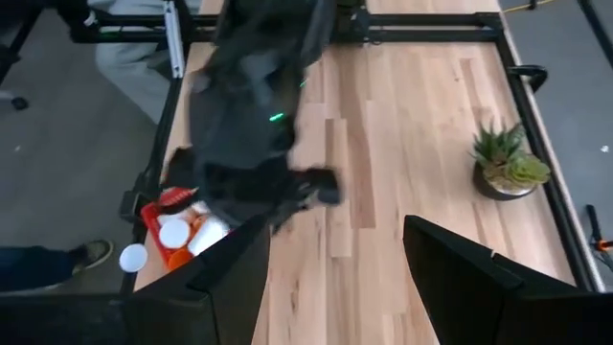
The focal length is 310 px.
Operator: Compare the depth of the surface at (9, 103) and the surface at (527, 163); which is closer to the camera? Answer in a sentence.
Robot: Of the surface at (527, 163) and the surface at (9, 103), the one nearer the lens is the surface at (527, 163).
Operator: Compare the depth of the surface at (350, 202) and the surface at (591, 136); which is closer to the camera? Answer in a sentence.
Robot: Of the surface at (591, 136) and the surface at (350, 202), the one nearer the lens is the surface at (350, 202).
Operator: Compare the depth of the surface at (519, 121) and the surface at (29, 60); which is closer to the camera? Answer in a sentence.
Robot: Of the surface at (29, 60) and the surface at (519, 121), the one nearer the lens is the surface at (519, 121).
